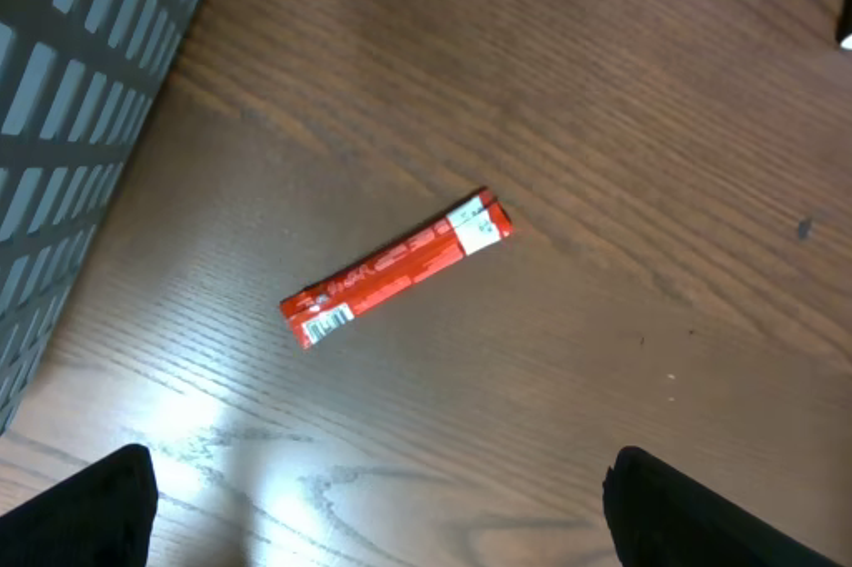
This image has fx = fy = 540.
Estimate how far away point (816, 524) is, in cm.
43.7
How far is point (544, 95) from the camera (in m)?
0.352
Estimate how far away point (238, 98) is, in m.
0.331
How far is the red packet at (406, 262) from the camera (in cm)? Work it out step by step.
Actual size ≈ 16.0 cm
Edge pixels: (290, 327), (502, 209)
Size in the image = √((502 - 290)² + (327 - 209)²) = 243 px
Depth = focal length × actual size / size in the image = 540 × 16.0 / 243 = 35.6 cm
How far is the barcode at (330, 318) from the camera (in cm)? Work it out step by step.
Actual size ≈ 3.4 cm
Edge pixels: (306, 335), (349, 307)
Size in the image = √((349 - 306)² + (335 - 307)²) = 51 px
Depth = focal length × actual size / size in the image = 540 × 3.4 / 51 = 36.0 cm
